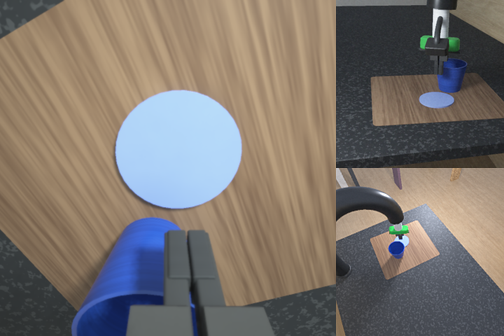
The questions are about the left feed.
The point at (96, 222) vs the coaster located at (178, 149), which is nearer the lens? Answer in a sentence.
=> Pretty sure it's the coaster located at (178, 149).
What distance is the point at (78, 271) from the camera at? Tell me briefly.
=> Roughly 220 millimetres from the viewpoint.
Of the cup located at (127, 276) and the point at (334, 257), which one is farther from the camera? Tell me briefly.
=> the point at (334, 257)
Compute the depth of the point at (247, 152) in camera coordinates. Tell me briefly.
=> Roughly 165 millimetres.
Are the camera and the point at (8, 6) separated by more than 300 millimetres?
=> no
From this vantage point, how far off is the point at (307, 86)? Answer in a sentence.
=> I'd estimate 145 millimetres.
